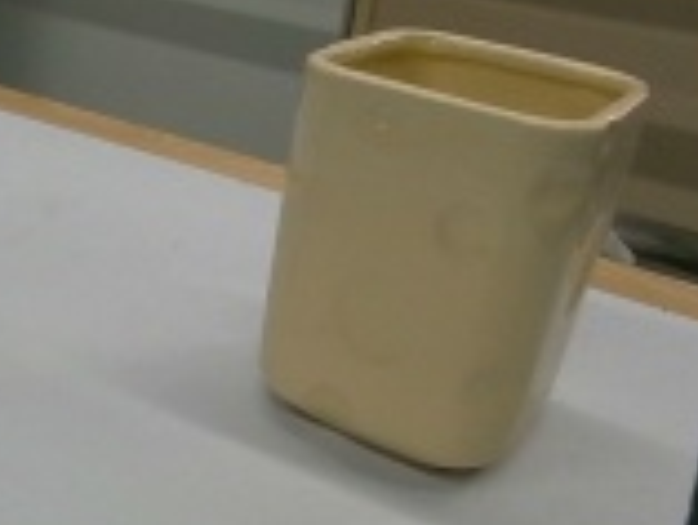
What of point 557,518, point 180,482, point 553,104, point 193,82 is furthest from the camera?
point 193,82

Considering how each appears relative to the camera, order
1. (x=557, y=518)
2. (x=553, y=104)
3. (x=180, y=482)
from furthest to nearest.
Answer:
1. (x=553, y=104)
2. (x=557, y=518)
3. (x=180, y=482)

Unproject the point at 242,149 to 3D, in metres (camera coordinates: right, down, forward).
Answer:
(-0.187, -0.193, 1.672)

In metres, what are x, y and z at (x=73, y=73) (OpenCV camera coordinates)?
(-0.511, -0.352, 1.758)

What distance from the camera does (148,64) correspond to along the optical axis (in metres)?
1.688

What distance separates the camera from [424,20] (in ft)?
4.916

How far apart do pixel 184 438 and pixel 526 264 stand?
10.8 cm

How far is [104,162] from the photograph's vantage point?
49.1 cm

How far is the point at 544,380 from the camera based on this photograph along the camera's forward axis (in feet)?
1.010

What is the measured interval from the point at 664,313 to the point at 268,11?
125.2 cm

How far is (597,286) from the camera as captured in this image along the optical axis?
466mm

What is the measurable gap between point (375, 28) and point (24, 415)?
1.319 meters

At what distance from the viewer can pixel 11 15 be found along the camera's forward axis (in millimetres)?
1771

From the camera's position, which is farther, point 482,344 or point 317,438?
point 317,438

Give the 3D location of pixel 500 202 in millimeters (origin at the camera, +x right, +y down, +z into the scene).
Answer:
(35, -14, 251)

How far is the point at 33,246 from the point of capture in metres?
0.386

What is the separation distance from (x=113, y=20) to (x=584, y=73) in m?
1.511

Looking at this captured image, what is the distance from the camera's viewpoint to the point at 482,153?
249 millimetres

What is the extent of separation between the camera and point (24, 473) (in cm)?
25.3

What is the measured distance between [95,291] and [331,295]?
0.397 ft

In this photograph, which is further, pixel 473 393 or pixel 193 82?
pixel 193 82

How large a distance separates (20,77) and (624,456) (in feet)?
5.575
